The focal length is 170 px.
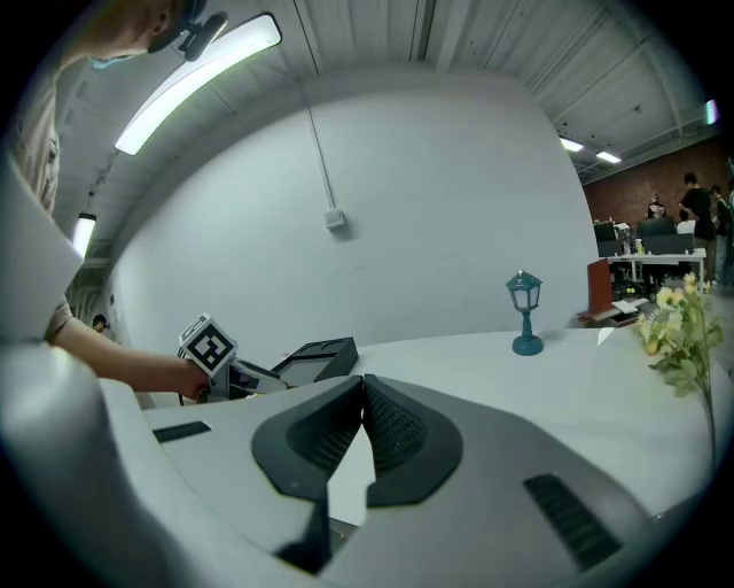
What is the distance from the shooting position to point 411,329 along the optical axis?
2.821 ft

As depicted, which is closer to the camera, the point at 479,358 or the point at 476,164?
the point at 479,358

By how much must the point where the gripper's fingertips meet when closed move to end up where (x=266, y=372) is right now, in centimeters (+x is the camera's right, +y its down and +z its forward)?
(-20.6, 11.6, 20.5)

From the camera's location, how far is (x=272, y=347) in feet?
3.03

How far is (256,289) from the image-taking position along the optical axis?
90.1cm

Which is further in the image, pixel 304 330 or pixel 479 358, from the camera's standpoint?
pixel 304 330

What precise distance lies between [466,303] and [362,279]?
55.1 centimetres

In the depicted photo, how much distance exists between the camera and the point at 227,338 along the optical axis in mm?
218

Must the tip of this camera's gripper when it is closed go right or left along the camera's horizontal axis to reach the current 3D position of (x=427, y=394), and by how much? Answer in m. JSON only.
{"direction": "right", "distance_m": 0.037}

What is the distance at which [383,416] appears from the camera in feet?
0.26

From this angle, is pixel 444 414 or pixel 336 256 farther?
pixel 336 256

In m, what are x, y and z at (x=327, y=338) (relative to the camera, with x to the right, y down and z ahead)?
(-0.221, 0.249, 0.893)

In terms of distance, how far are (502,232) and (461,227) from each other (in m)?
0.27

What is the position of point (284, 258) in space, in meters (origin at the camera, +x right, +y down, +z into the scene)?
(-0.452, -0.175, 0.873)

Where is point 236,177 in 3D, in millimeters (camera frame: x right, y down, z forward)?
(-870, -751, 855)

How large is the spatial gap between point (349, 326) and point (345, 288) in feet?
0.64

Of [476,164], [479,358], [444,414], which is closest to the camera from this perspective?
[444,414]

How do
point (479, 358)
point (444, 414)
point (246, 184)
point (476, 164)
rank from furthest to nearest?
point (246, 184), point (476, 164), point (479, 358), point (444, 414)

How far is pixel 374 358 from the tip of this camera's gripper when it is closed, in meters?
0.48

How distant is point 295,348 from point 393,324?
1.861 feet

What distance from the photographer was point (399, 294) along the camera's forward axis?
0.85 meters

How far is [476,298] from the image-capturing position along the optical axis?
831 mm

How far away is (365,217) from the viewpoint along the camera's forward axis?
2.716ft

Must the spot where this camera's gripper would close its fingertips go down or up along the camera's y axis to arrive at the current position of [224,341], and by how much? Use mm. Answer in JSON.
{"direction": "down", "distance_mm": 23}

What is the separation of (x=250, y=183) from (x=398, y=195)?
90.7 cm

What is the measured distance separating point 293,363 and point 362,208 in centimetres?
75.5

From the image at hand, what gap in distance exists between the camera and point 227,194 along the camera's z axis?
869 mm
